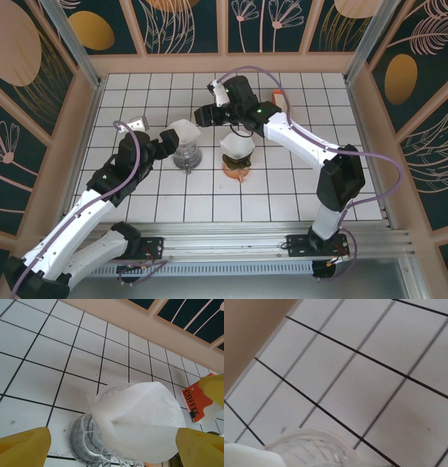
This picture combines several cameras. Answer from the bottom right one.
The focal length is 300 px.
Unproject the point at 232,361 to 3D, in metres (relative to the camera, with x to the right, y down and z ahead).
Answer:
(-0.208, -0.042, 0.617)

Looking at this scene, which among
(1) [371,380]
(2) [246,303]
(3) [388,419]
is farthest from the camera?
(2) [246,303]

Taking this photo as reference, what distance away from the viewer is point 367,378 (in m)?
0.417

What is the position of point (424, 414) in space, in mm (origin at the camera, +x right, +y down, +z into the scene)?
(106, 38, 346)

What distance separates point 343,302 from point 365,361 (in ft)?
0.458

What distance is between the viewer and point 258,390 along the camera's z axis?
21.04 inches

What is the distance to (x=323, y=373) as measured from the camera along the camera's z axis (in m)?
0.467

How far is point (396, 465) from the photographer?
0.334 metres

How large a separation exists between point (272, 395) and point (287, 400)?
0.129 ft

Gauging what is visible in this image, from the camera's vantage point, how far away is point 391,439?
353 millimetres

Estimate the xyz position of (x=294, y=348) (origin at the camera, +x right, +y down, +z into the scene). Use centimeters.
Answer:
(-7.2, -6.0, 53.6)

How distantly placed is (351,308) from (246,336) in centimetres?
24.2

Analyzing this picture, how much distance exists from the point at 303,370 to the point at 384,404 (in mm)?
170

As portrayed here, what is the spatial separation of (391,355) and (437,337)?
6.6cm

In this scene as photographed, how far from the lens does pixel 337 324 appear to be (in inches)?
19.88

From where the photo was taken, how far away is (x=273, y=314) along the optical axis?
0.623 metres

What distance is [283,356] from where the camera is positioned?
543 millimetres

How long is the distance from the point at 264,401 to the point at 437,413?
0.970 feet

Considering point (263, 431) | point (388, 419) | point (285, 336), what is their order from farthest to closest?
point (285, 336), point (263, 431), point (388, 419)

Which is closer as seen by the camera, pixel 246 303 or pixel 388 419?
pixel 388 419

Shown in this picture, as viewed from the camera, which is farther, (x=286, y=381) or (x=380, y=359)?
(x=286, y=381)

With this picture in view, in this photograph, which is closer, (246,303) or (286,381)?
(286,381)

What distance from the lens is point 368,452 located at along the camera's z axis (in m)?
0.362
